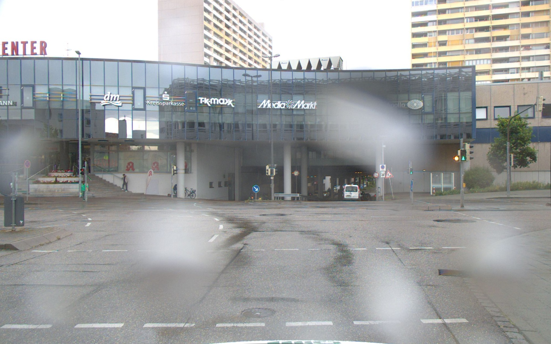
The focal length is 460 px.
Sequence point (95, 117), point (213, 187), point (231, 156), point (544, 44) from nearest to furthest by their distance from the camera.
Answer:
point (544, 44) < point (95, 117) < point (213, 187) < point (231, 156)

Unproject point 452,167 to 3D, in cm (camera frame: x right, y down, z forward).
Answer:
(1992, -20, 5345)

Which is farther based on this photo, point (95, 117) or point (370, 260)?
point (95, 117)

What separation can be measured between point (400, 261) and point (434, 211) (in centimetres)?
1281

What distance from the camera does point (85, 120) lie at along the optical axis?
41749 mm

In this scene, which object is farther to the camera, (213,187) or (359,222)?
(213,187)

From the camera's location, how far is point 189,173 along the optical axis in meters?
49.4

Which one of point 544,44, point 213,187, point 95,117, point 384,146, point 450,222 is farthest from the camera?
point 213,187

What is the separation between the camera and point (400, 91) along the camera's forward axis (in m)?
47.5

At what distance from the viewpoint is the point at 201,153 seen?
50.8 metres

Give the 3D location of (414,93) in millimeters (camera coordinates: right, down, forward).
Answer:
(13763, -7426, 47293)

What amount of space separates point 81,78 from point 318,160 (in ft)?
94.2

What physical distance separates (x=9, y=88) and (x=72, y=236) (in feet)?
119

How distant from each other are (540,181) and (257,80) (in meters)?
32.7

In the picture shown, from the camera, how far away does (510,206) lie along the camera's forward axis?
22.0m

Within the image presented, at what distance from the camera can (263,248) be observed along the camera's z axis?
9.84 metres

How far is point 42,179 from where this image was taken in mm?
42694

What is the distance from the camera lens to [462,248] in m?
9.37

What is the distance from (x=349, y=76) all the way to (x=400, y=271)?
42194 millimetres

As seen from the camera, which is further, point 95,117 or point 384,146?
point 384,146

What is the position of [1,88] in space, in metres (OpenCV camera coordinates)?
(-25.03, -6.96, 41.65)

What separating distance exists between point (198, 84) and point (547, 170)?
38.5 metres

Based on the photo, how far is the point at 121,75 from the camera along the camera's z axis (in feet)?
139
